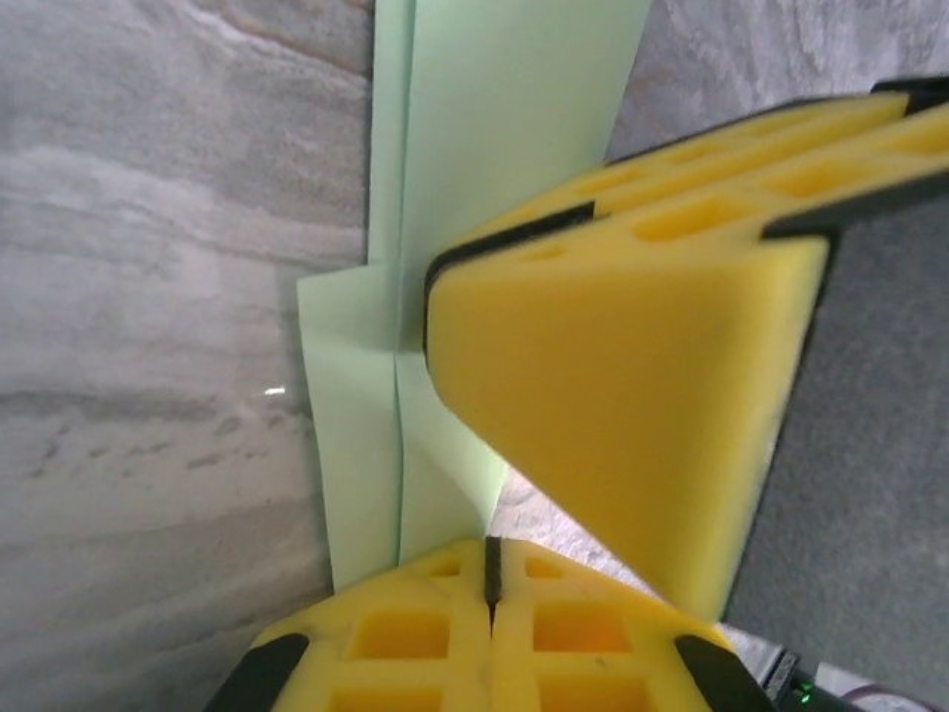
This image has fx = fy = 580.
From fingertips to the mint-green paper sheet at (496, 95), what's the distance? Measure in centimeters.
Around 7.2 cm, I'd say.

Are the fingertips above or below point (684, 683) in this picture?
In the picture, the fingertips are above point (684, 683).

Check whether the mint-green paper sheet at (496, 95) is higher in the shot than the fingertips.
Yes.

